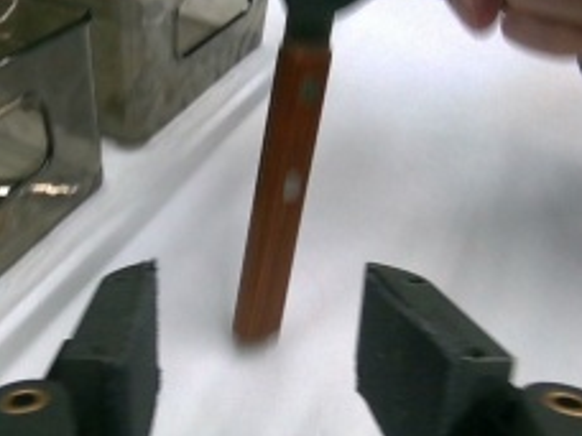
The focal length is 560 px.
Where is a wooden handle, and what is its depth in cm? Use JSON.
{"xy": [305, 62], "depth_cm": 13.4}
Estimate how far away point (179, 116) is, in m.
0.295
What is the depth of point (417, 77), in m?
0.347
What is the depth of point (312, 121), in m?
0.144
